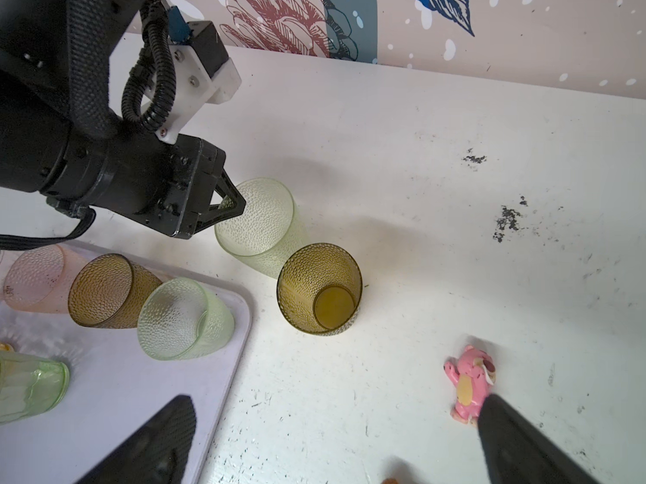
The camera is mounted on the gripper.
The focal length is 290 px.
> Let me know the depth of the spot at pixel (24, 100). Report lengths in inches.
around 5.5 in
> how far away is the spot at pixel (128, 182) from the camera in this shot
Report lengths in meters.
around 0.190 m
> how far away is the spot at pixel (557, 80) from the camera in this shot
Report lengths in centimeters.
around 40.3 cm
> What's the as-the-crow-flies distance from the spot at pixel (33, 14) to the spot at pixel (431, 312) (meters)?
around 0.346 m
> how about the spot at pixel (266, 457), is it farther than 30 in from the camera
no
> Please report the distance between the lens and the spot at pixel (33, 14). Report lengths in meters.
around 0.117 m
